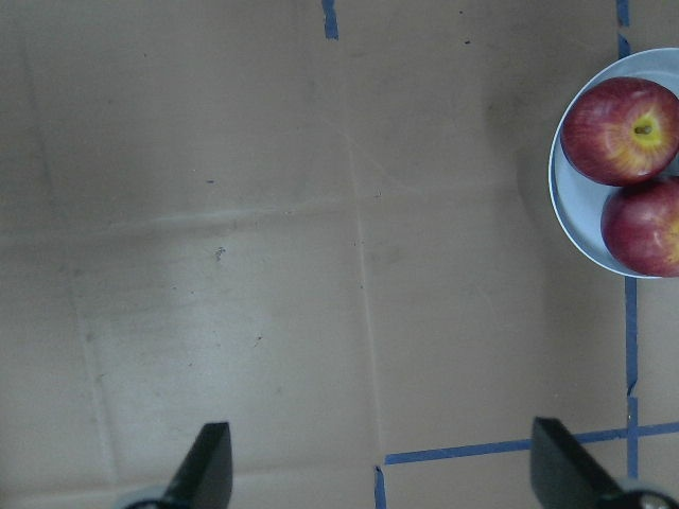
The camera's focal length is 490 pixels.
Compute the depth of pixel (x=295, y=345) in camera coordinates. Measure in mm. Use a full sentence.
Pixel (x=295, y=345) sits 439 millimeters from the camera.
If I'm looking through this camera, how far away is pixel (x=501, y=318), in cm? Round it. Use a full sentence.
Along the camera's viewing axis, pixel (x=501, y=318) is 44 centimeters out.
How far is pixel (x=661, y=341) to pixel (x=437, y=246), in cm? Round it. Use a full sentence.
distance from pixel (x=661, y=341) to pixel (x=437, y=246) is roughly 22 centimeters
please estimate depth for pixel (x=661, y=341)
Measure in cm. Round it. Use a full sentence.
Seen from the camera, pixel (x=661, y=341) lies at a depth of 44 centimeters.
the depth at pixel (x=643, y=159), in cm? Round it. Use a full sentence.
The distance from the camera to pixel (x=643, y=159) is 34 centimeters.
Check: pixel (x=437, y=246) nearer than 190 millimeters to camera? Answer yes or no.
No.
